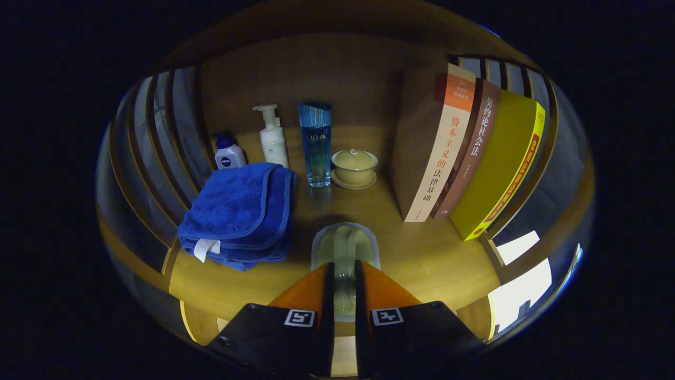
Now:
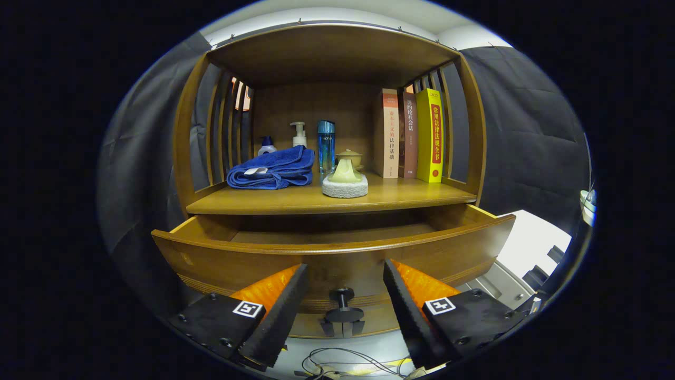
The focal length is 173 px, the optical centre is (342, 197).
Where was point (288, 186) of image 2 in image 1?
[259, 264]
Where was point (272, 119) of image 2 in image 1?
[227, 102]
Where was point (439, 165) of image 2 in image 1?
[488, 223]
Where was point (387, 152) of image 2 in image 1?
[422, 191]
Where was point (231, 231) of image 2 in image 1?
hidden
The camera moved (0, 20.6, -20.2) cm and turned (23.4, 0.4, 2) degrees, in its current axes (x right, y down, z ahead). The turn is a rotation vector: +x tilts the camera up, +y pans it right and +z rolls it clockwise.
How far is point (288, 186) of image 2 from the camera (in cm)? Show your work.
Match in image 1: (259, 264)
Lens distortion: too large to triangulate
Depth by eye ≈ 34.5 cm
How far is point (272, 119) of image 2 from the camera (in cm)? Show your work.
Match in image 1: (227, 102)
Lens distortion: too large to triangulate
Depth by eye ≈ 50.3 cm
